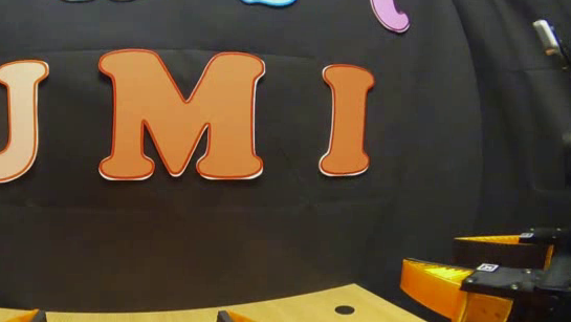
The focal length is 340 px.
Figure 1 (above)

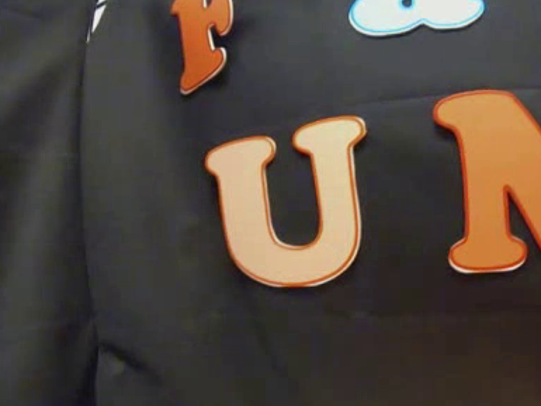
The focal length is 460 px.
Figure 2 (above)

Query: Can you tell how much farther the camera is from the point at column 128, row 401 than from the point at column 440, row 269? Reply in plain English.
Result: Roughly 14.6 cm farther from the camera.
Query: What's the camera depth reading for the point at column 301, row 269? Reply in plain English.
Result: It's 80.5 cm away.
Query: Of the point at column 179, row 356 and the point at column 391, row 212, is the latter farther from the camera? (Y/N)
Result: N.
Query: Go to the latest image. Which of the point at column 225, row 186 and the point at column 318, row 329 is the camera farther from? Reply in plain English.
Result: The point at column 225, row 186 is further away.
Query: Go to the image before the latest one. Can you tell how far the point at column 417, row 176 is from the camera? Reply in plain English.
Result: 106.7 cm from the camera.
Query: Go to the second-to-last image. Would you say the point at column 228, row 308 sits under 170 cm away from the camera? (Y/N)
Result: Y.
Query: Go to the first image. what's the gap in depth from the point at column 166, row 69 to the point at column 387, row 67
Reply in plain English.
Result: The point at column 387, row 67 is farther by 28.0 cm.
